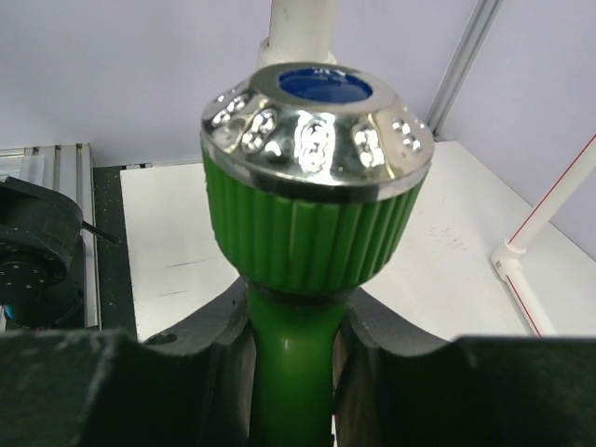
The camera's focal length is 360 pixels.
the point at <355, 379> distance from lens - 7.1 cm
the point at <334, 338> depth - 9.7 cm
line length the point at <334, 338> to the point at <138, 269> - 40.7 cm
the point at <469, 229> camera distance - 60.9 cm
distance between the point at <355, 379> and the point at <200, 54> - 58.2 cm
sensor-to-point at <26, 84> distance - 50.0 cm
